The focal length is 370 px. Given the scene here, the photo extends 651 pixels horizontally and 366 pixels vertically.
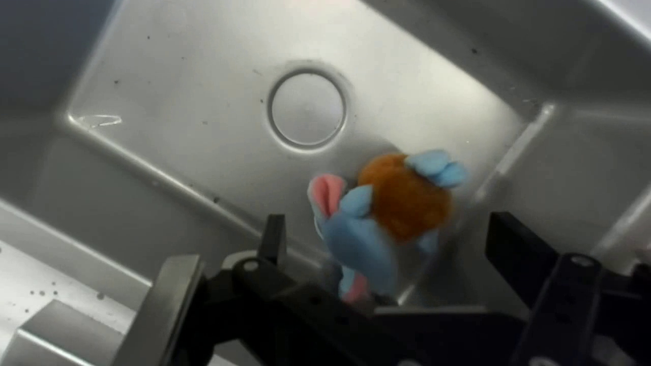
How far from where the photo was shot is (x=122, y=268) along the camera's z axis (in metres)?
0.15

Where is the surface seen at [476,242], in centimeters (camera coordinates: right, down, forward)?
(7.8, 3.0, 19.0)

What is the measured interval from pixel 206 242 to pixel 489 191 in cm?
14.8

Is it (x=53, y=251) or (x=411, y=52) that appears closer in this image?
(x=53, y=251)

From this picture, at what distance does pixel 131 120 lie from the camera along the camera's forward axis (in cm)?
19.7

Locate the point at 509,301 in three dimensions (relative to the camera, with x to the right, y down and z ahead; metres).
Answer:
(0.079, 0.051, 0.160)

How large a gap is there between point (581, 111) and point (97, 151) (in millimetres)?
240

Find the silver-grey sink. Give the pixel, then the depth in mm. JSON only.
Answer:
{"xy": [203, 101], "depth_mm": 195}

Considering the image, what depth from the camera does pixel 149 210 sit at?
0.600 ft

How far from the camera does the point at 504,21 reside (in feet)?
0.53

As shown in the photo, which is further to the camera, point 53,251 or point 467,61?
point 467,61

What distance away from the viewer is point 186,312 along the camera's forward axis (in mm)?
94

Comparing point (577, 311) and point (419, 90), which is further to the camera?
point (419, 90)

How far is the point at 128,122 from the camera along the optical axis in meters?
0.20

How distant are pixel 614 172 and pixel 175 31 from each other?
207 mm

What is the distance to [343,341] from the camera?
0.250 feet

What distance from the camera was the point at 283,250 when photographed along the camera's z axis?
0.14 metres

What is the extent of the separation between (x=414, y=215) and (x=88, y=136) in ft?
0.56
